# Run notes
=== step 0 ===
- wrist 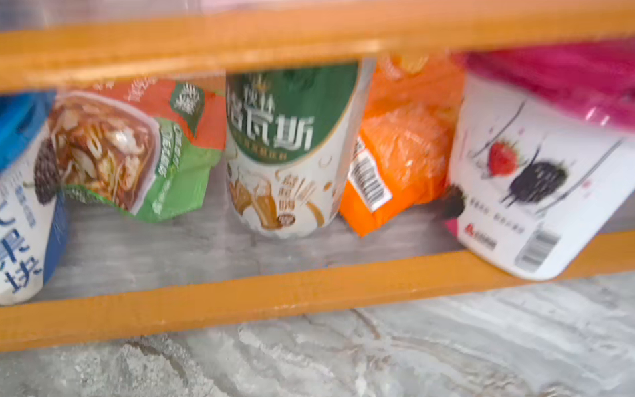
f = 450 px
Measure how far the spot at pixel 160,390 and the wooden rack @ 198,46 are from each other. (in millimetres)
about 163 mm
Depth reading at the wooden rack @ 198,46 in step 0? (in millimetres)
about 117 mm
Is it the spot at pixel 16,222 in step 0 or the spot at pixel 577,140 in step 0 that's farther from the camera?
the spot at pixel 577,140 in step 0
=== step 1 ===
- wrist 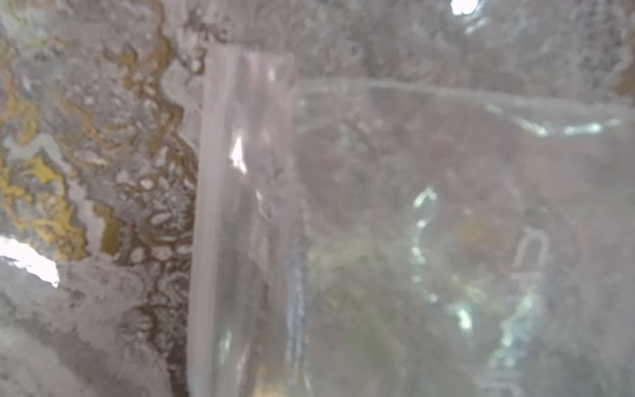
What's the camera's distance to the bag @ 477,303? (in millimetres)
about 101 mm
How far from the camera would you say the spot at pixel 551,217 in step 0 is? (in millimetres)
about 225 mm
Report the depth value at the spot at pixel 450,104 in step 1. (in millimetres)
about 89 mm
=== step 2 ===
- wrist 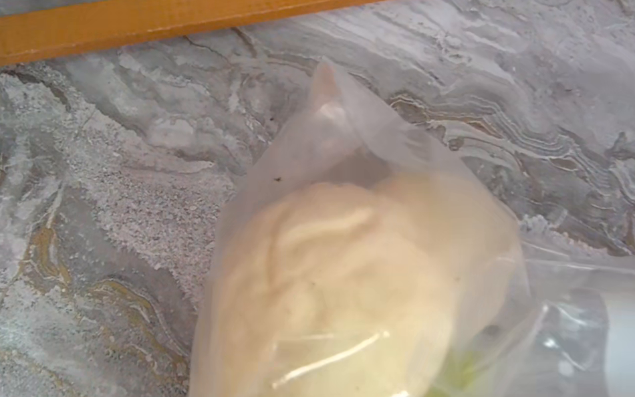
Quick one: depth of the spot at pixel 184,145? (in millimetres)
about 227 mm
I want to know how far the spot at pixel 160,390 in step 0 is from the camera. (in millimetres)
about 208 mm
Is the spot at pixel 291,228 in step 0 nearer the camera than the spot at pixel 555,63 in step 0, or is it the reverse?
the spot at pixel 555,63 in step 0
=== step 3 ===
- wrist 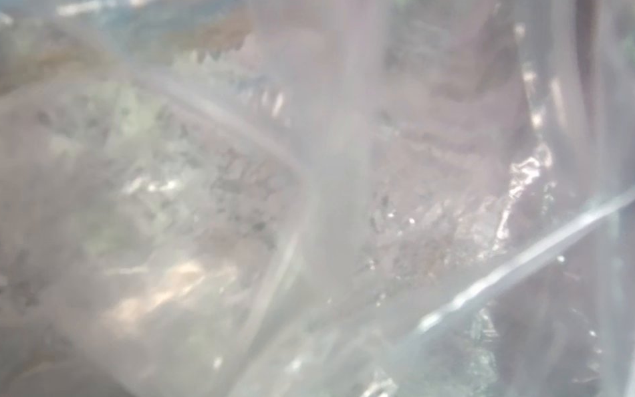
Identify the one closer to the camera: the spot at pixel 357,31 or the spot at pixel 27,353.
the spot at pixel 27,353
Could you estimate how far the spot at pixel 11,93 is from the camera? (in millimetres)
about 53 mm
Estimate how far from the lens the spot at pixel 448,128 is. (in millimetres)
about 125 mm
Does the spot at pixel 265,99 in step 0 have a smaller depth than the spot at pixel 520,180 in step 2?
yep
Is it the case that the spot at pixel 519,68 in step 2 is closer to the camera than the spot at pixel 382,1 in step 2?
nope
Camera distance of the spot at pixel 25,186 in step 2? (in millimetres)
about 198 mm
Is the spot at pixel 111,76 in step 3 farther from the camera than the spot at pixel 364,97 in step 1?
nope
